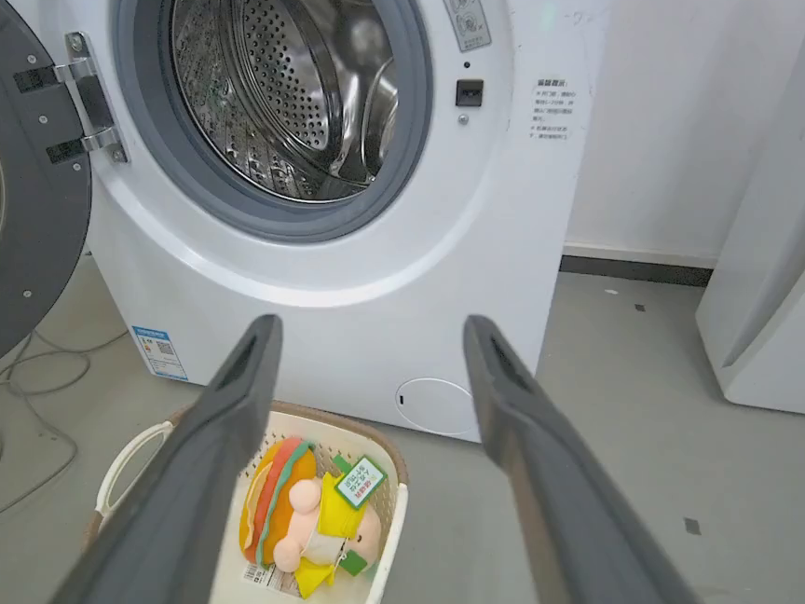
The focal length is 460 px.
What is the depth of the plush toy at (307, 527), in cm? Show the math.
Actual size ≈ 15.6 cm
Endpoints: (254, 478), (358, 573)
Size in the image = √((358 - 254)² + (573 - 478)²) = 141 px
Depth = focal length × actual size / size in the image = 460 × 15.6 / 141 = 50.9 cm
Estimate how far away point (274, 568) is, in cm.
54.4
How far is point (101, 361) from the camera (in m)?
0.896
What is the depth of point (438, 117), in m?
0.416
